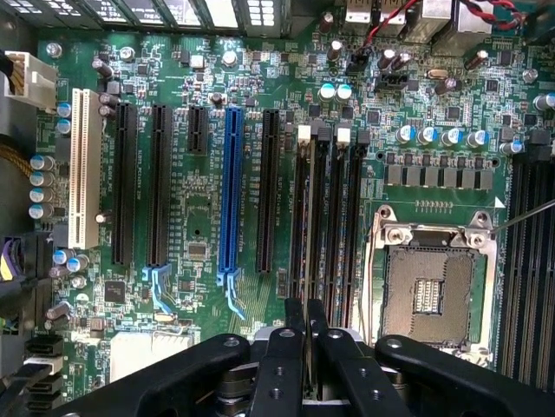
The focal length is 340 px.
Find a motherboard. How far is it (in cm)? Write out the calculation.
Pixel: (272, 171)
Edges: (36, 215), (509, 202)
Apparent size = √((509 − 36)² + (215 − 202)²) = 473 px
Physical size ≈ 26.8 cm
Depth = focal length × physical size / apparent size = 340 × 26.8 / 473 = 19.3 cm
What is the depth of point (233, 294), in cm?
18.8
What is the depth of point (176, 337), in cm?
19.5
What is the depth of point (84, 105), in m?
0.179
